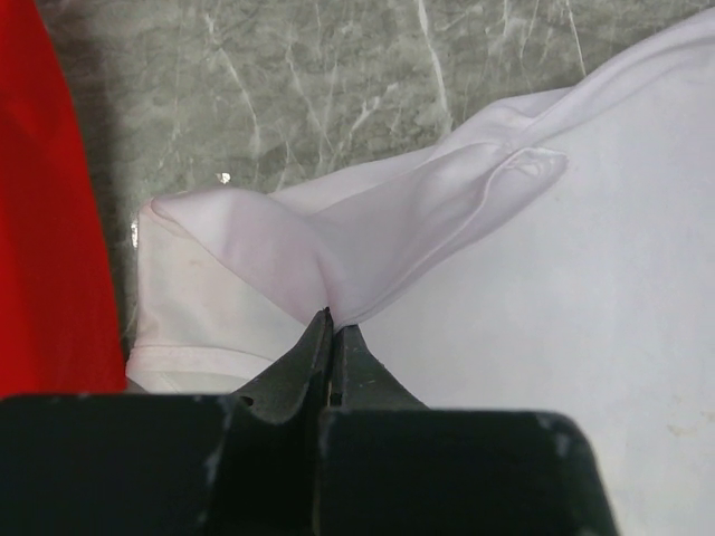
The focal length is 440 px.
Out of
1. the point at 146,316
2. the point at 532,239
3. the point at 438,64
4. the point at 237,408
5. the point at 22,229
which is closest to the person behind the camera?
the point at 237,408

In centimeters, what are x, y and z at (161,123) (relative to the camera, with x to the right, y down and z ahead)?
(-11.1, -8.4, 24.8)

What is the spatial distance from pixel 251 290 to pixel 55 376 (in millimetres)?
110

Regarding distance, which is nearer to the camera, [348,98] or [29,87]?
[29,87]

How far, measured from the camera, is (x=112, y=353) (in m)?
0.228

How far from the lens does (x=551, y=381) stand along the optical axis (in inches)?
12.41

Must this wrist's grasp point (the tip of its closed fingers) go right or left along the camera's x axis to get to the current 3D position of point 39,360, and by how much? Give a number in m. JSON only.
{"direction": "left", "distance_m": 0.121}

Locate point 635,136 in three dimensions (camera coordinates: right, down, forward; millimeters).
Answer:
(205, -98, 317)

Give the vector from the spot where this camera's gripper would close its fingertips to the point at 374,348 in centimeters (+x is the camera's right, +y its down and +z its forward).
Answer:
(1.8, 3.3, 13.6)

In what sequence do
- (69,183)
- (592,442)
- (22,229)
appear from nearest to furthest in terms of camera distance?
1. (22,229)
2. (69,183)
3. (592,442)

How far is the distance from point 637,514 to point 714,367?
0.433 ft

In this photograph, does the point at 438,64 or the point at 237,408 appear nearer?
the point at 237,408

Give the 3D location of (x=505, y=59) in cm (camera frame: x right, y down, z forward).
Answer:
(10.0, -14.2, 29.1)

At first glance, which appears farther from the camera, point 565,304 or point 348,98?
point 565,304

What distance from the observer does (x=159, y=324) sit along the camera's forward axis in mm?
255

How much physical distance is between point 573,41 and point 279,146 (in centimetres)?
21.8

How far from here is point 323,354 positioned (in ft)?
0.346

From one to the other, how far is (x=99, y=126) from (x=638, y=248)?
1.211 ft

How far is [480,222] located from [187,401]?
281 millimetres

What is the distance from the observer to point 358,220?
0.277 metres

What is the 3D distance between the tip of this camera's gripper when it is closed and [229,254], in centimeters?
12.4

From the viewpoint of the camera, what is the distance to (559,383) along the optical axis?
1.039 feet

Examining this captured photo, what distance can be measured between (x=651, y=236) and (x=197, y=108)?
0.330m

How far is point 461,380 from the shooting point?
30.0 centimetres

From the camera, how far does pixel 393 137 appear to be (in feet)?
0.913

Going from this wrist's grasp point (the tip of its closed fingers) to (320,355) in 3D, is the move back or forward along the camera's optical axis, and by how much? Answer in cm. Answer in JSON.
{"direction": "back", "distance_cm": 4.6}

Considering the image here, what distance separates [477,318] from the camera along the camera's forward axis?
0.299 meters
